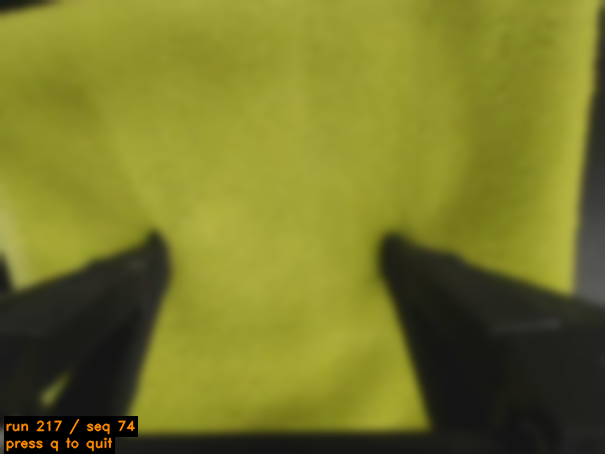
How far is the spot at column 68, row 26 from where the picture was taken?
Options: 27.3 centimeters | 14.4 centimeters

14.4 centimeters

